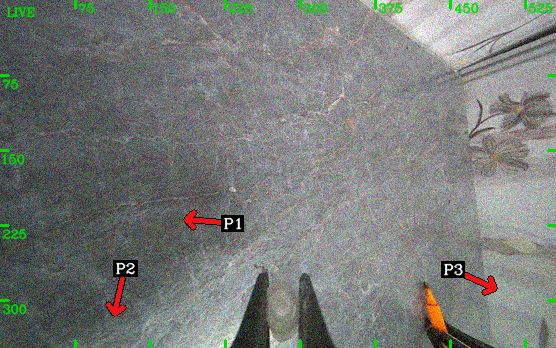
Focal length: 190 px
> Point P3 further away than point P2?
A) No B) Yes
B) Yes
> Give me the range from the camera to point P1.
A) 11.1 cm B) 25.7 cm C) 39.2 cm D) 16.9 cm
A) 11.1 cm
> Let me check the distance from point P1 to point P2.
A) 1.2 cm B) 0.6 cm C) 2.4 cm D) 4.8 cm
D) 4.8 cm
